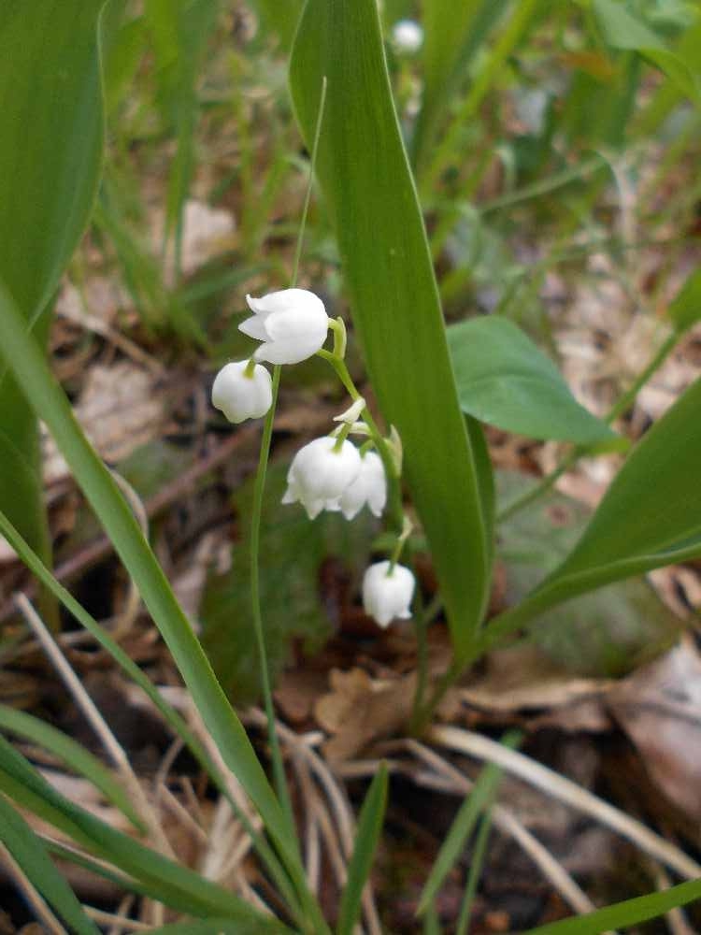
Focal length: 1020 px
(1) Depth-wise, the grass blade at x=460, y=831 or the lily of the valley plant at x=324, y=454: which comes first? Format: JSON
Solution: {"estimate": "lily of the valley plant"}
(2) Depth estimate for the thin stick at x=95, y=721, please. [cm] Format: JSON
Solution: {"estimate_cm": 17.9}
(3) What's the distance to the point at x=344, y=149 from the camera position (cm)? Format: JSON
Solution: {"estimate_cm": 14.8}
